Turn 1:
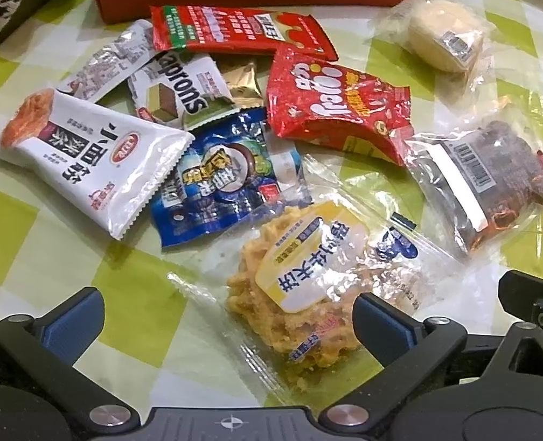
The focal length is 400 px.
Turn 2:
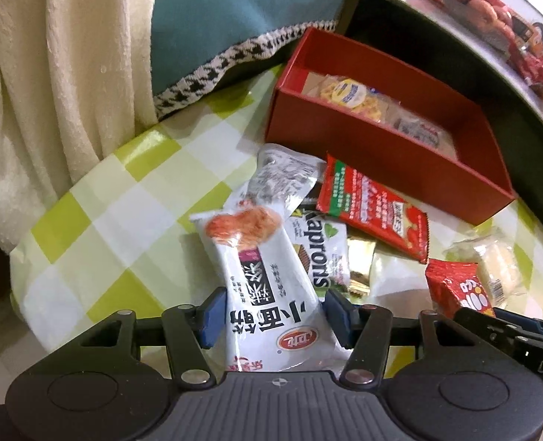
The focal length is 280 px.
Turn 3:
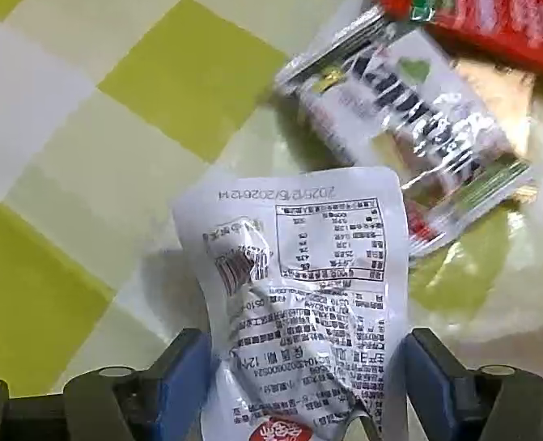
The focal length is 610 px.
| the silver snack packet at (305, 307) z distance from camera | 5.9 inches |
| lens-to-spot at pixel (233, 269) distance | 6.1 inches |
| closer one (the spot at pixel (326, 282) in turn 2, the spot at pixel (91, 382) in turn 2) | The spot at pixel (91, 382) in turn 2 |
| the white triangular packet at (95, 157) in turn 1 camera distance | 7.7 inches |
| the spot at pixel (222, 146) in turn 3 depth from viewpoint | 8.8 inches |
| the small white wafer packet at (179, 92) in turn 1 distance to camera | 8.7 inches |
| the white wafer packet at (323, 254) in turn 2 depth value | 8.3 inches |
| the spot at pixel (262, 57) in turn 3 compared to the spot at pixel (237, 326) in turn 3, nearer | The spot at pixel (237, 326) in turn 3 |
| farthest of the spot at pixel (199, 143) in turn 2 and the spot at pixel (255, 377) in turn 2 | The spot at pixel (199, 143) in turn 2 |
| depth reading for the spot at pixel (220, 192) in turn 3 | 6.5 inches |
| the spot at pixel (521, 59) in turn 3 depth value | 9.1 inches |
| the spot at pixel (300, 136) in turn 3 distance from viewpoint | 9.0 inches |
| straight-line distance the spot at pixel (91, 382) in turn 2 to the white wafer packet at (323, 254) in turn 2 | 7.2 inches |
